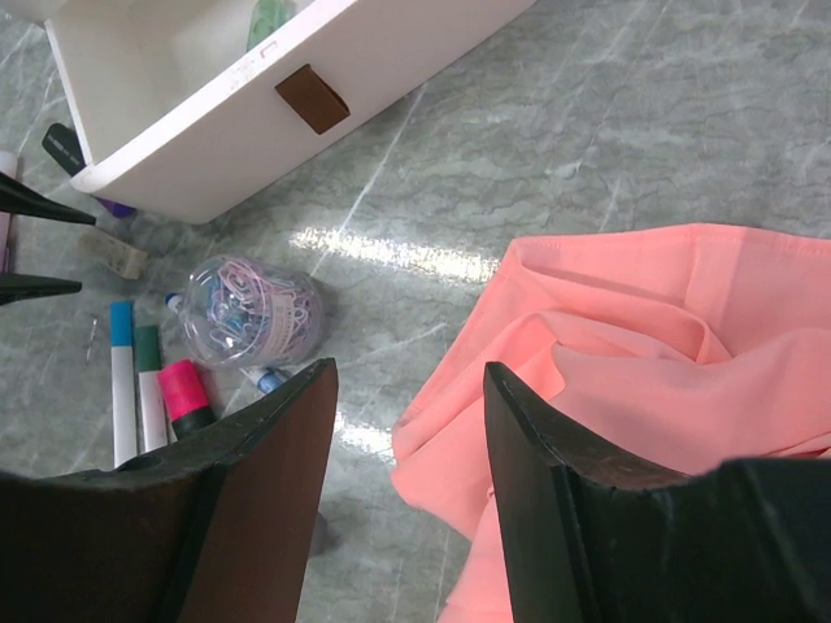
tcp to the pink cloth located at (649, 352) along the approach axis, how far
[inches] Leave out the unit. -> 1.5
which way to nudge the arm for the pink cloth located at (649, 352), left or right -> right
